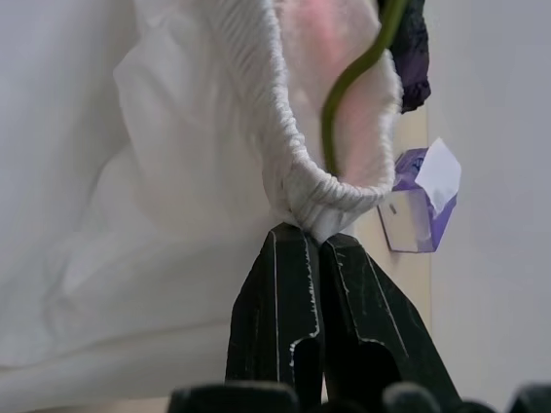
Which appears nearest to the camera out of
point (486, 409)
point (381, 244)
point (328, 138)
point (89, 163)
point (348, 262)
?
point (486, 409)

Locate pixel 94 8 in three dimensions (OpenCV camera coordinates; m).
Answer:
(-0.078, -0.086, 0.168)

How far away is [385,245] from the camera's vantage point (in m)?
0.498

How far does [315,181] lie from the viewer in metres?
0.078

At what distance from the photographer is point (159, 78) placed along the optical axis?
0.140 metres

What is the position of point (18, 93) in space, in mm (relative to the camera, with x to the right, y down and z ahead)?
(-101, -45, 152)

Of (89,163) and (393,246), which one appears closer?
(89,163)

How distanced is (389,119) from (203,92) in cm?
6.0

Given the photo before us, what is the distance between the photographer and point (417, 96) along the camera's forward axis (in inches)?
17.85

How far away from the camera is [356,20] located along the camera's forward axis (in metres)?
0.123

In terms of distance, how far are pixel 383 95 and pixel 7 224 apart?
5.61 inches

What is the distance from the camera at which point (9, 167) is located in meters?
0.146

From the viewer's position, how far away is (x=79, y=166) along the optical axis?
0.526 ft

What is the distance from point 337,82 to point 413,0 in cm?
42.6

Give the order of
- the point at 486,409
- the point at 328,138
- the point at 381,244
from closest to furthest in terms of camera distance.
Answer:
1. the point at 486,409
2. the point at 328,138
3. the point at 381,244

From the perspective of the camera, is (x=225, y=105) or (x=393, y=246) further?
(x=393, y=246)

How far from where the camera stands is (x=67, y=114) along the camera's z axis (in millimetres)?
158

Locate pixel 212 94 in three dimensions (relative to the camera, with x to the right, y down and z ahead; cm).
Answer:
(-2.0, -3.6, 12.4)

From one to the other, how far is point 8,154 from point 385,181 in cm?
14.0

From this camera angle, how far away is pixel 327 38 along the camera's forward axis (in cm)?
12.4

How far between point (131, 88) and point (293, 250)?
108 mm

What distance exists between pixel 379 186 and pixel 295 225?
0.021m

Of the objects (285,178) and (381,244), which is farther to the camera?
(381,244)
